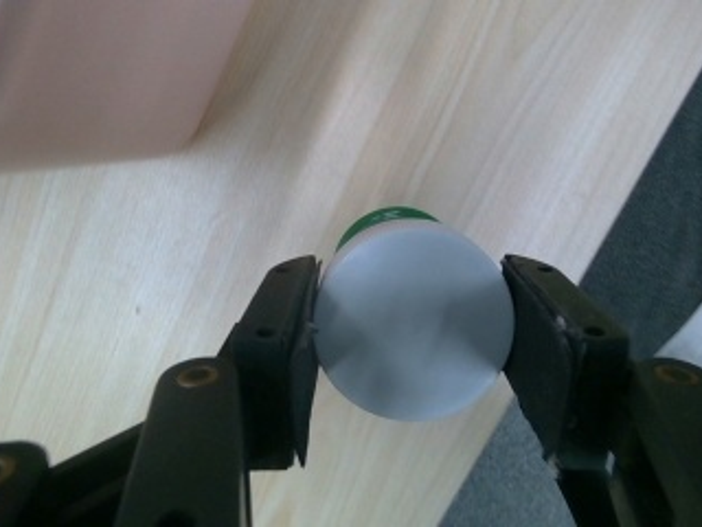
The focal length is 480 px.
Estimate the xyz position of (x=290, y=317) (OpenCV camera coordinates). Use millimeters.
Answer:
(-10, 9, 81)

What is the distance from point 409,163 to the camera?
185 mm

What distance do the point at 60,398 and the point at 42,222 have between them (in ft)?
0.236

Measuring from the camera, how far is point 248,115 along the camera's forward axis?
6.92 inches

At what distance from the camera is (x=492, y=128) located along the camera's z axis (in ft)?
0.606

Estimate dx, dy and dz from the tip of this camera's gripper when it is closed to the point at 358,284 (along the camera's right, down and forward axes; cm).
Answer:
(-1.1, -0.4, -2.2)

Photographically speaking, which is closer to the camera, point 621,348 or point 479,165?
point 621,348

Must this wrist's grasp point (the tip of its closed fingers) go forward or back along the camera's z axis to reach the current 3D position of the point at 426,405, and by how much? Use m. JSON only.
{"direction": "back", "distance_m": 0.018}

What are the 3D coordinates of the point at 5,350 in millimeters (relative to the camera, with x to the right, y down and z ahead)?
(-135, 34, 188)

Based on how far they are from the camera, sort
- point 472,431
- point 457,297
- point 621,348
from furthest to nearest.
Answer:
point 472,431, point 457,297, point 621,348

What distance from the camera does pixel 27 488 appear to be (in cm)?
5.4

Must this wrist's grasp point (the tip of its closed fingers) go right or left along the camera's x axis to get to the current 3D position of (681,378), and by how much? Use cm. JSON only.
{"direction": "right", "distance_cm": 3.5}

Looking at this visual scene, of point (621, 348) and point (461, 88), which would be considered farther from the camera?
point (461, 88)

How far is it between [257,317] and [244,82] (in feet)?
0.395

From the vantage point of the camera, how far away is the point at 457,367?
94mm

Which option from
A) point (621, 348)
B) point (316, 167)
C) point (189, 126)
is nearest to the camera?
point (621, 348)

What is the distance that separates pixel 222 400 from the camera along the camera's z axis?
0.212 feet

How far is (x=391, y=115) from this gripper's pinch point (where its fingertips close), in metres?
0.093

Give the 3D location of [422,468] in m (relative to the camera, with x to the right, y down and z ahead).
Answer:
(0.033, 0.095, 0.220)

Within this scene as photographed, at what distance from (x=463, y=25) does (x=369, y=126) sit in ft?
0.167

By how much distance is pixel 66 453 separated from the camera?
20.1 cm

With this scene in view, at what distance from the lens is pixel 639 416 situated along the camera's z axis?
6.6 centimetres

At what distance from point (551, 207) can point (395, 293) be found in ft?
0.429

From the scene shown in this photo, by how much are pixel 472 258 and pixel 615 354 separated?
0.098ft

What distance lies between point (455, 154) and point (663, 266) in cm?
16.6

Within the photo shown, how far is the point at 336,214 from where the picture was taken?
0.188 metres
